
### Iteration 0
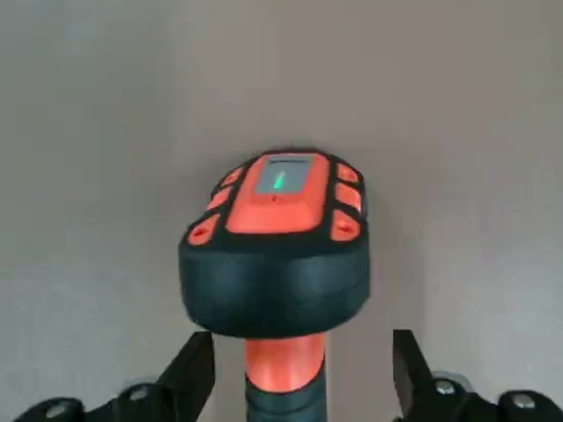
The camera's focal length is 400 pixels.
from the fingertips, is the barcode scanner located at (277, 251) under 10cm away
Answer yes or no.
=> Yes.

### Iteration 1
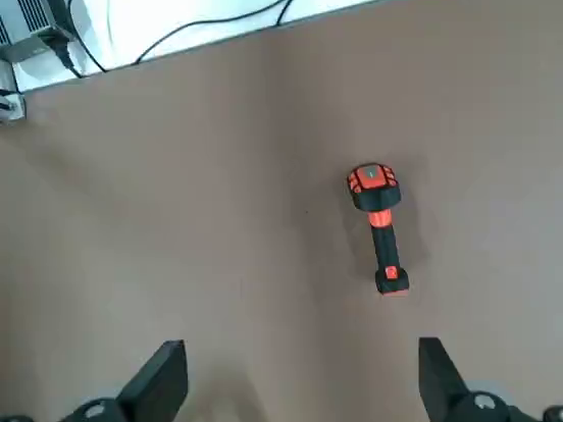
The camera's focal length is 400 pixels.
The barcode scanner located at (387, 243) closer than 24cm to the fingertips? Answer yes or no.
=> No.
